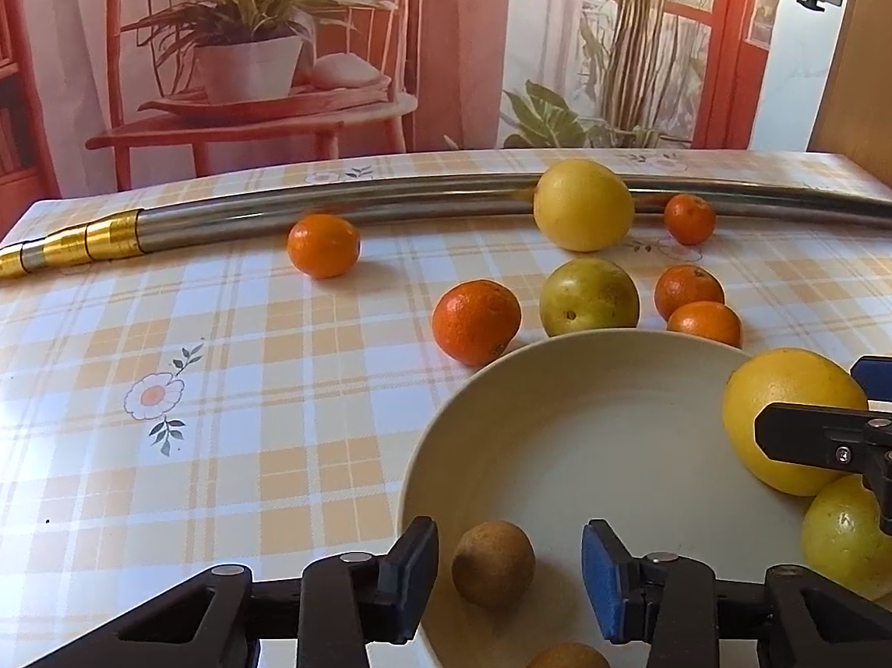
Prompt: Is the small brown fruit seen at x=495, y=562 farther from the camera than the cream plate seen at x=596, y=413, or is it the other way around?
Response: The cream plate

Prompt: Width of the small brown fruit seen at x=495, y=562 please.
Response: About 25 mm

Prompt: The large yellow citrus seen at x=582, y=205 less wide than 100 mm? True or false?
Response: True

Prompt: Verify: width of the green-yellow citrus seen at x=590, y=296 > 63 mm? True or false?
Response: False

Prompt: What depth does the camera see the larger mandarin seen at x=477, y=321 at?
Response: About 246 mm

